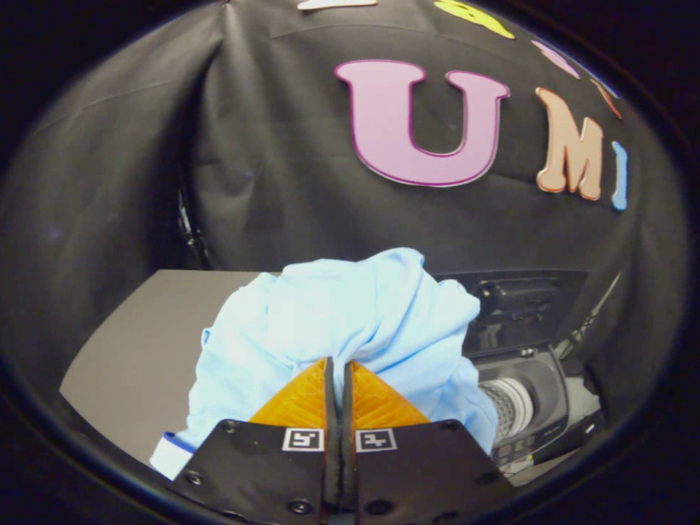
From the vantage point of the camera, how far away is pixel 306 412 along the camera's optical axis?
80 millimetres

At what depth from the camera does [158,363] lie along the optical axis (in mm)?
265

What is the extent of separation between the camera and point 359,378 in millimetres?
113

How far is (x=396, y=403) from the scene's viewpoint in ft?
0.288

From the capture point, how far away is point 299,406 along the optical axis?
0.085 m

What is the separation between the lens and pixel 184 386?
0.779ft

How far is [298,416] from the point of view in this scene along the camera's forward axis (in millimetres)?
76

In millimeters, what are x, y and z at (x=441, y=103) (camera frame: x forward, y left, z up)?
(373, -196, 395)

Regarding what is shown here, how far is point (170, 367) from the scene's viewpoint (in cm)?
26.3

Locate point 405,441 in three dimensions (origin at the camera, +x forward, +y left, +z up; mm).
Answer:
(55, -19, -67)

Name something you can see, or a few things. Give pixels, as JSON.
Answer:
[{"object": "shirt", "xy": [340, 321]}, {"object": "round silver drum", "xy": [507, 405]}]
